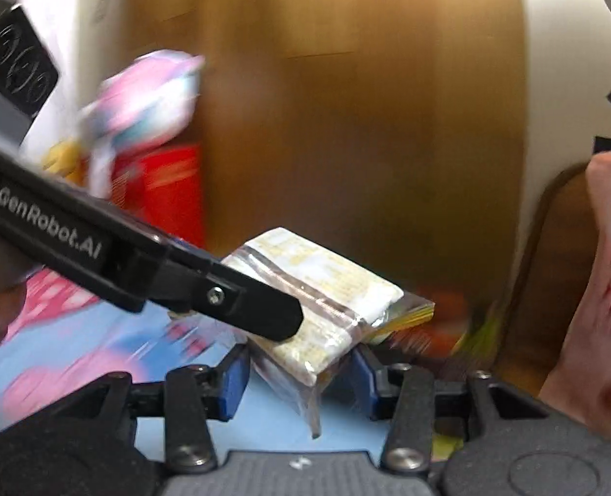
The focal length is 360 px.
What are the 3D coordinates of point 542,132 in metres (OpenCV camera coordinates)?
(0.221, -0.110, 0.275)

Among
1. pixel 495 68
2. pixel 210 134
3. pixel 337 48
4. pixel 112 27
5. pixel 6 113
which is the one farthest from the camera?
pixel 112 27

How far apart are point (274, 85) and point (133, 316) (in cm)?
33.5

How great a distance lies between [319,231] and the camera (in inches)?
17.50

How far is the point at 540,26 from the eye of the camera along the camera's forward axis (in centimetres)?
24.2

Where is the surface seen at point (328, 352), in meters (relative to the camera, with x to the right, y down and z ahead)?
(0.008, 0.036, 0.122)

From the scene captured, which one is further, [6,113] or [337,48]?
[337,48]

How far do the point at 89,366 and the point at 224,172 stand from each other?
0.311 m

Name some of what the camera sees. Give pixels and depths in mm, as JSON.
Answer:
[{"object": "blue tablecloth", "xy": [121, 342], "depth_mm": 363}]

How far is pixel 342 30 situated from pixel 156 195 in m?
0.303

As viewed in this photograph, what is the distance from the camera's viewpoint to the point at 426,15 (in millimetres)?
288

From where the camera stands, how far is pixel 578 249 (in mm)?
272

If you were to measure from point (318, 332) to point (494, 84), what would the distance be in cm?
28.7

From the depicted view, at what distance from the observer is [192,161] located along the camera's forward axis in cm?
48.8

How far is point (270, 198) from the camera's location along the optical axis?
0.468m

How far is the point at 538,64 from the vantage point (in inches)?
10.05

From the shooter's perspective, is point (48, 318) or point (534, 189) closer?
point (534, 189)

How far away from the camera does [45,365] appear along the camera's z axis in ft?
1.017
